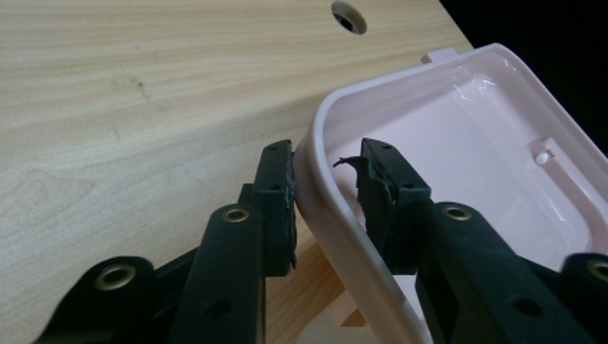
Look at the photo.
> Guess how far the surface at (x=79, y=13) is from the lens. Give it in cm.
Around 20.0 centimetres
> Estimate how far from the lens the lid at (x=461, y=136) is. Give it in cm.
Around 22.7 centimetres
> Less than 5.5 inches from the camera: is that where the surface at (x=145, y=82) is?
No
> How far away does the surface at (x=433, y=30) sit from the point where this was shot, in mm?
Around 444 millimetres
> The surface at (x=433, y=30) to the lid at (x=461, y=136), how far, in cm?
Around 29.0 centimetres
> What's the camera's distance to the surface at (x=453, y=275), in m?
Around 0.062 metres
